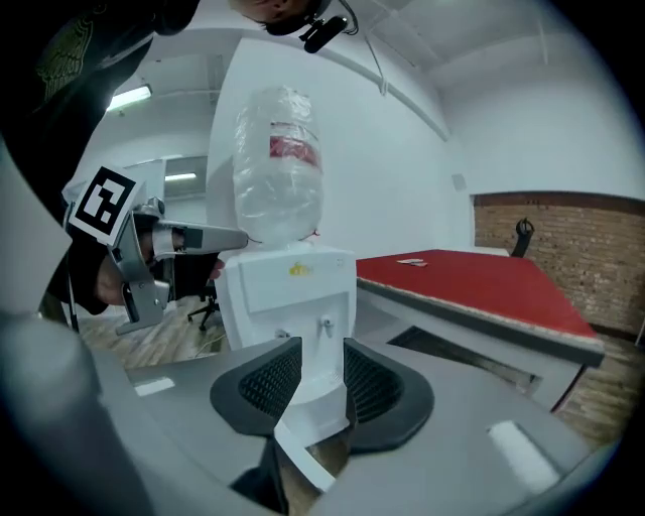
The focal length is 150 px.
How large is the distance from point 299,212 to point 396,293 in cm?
27.3

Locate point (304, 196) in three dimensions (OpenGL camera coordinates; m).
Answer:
(-0.042, 0.145, -0.335)

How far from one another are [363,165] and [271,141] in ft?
1.93

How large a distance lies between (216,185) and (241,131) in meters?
0.23

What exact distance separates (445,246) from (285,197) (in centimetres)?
160.6

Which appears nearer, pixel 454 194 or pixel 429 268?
pixel 429 268

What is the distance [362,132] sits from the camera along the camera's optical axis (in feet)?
2.26

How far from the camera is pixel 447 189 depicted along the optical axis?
122.4 cm

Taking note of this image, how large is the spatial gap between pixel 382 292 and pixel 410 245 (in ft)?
2.75

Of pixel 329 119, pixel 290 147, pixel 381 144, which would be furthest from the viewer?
pixel 381 144

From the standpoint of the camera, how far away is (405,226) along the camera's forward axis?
3.038ft

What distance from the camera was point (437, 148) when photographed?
1107 mm

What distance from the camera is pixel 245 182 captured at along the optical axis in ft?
1.04

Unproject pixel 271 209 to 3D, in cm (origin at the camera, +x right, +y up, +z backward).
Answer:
(-11.7, 11.2, -32.6)

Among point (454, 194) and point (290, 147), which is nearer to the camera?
point (290, 147)

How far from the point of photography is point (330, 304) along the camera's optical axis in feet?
1.22

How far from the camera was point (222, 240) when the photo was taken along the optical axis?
0.590ft

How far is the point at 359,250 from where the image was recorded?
0.77 meters

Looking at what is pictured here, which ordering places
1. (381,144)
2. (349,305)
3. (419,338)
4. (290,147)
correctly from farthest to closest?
(419,338), (381,144), (349,305), (290,147)

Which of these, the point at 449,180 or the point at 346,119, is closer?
the point at 346,119

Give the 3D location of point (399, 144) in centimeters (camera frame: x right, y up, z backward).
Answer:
(52.7, 78.6, -83.7)

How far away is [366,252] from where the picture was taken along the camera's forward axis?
0.79 meters

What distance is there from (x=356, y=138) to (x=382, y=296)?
31.99 inches
